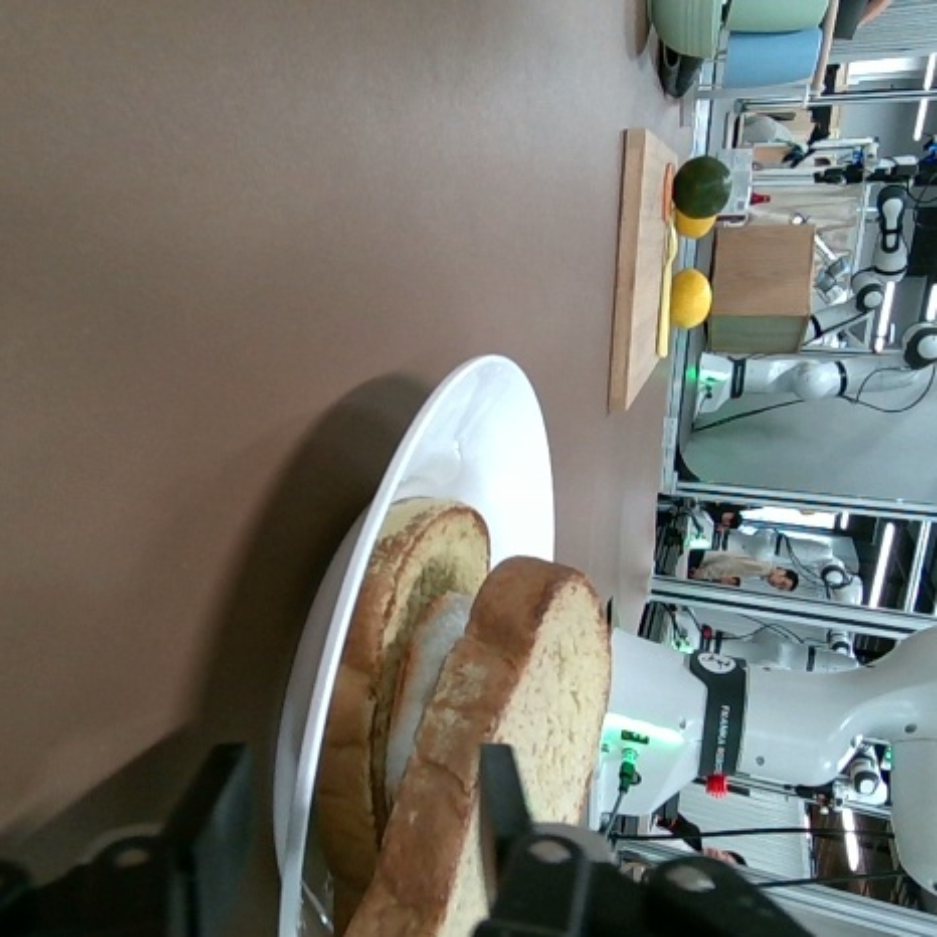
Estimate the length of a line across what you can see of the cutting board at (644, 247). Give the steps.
Physical size ~ 24.1 cm
Endpoints: (637, 392), (651, 133)
Apparent size = sqrt((651 - 637)**2 + (392 - 133)**2) = 259 px
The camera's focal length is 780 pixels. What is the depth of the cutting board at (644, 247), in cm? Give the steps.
Depth = focal length * physical size / apparent size = 780 * 24.1 / 259 = 72.6 cm
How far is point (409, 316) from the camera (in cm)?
24.9
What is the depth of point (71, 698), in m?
0.130
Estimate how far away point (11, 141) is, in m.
0.108
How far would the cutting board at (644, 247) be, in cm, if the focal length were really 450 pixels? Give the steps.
Depth = focal length * physical size / apparent size = 450 * 24.1 / 259 = 41.9 cm
